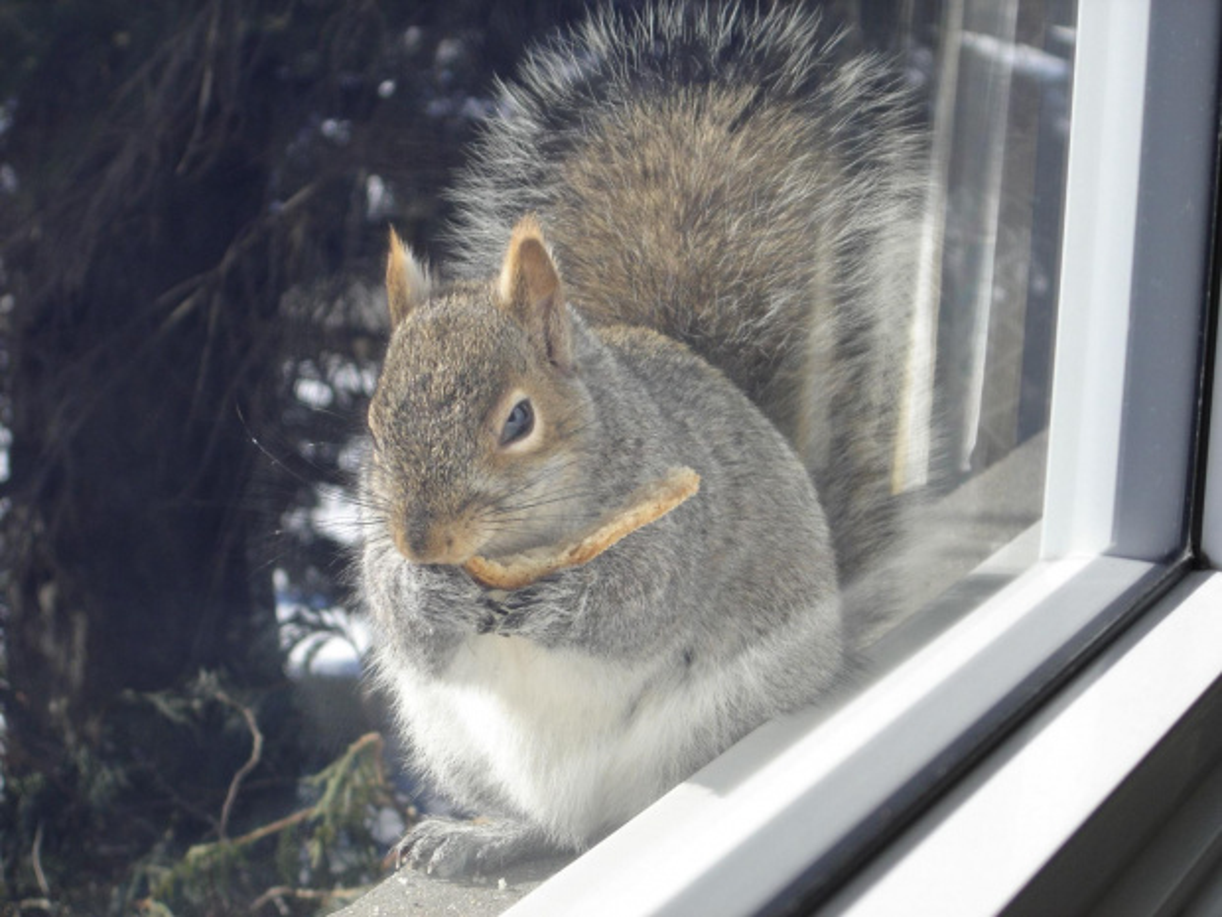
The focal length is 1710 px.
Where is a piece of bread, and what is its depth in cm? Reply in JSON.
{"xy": [590, 537], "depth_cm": 30.7}
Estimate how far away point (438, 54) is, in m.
0.286
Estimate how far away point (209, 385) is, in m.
0.267
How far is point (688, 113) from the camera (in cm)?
35.3
